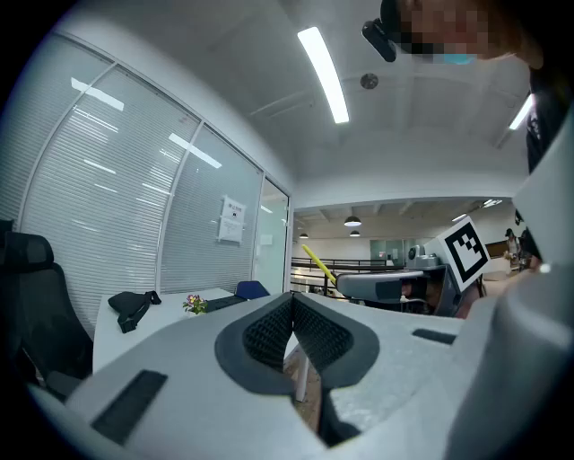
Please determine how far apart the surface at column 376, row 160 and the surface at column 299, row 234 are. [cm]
392.1 cm.

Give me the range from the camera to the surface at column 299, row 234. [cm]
555.4 cm.

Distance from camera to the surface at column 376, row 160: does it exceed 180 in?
No.

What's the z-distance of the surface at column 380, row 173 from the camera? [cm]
212.7 cm.

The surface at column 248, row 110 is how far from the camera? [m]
1.587 m.

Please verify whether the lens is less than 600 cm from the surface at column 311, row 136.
Yes.

